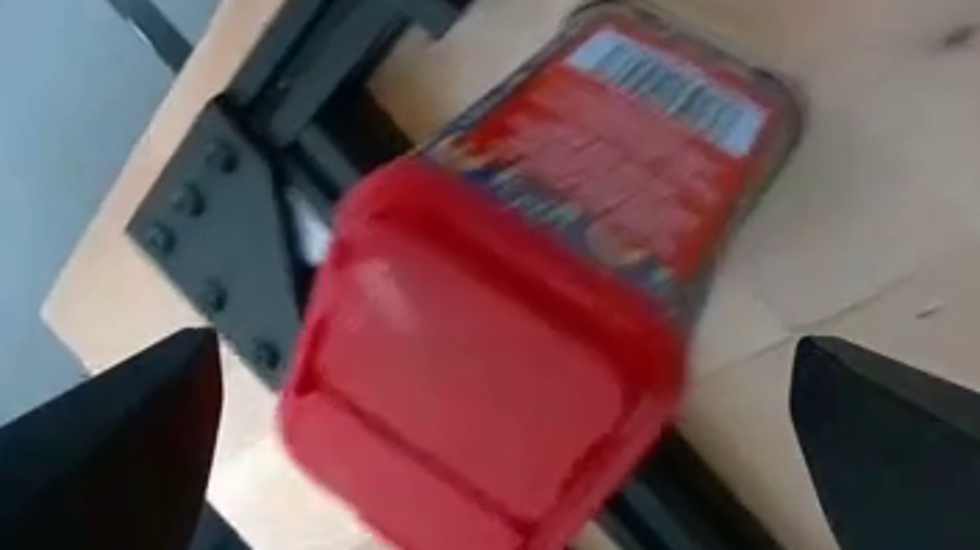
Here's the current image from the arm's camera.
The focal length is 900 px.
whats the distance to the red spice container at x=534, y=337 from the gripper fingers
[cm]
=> Around 1.1 cm
